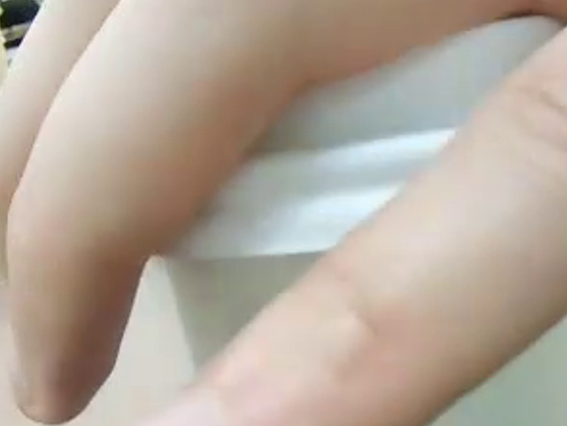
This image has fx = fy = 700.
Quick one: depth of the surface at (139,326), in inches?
Approx. 16.2 inches

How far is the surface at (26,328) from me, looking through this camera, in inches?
Approx. 3.3 inches

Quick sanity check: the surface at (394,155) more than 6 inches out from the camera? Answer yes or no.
No

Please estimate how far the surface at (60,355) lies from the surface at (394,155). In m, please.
Approx. 0.048 meters

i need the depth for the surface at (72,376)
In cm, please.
Approx. 8.7 centimeters

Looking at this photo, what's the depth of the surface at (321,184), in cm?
Approx. 7.7 centimeters

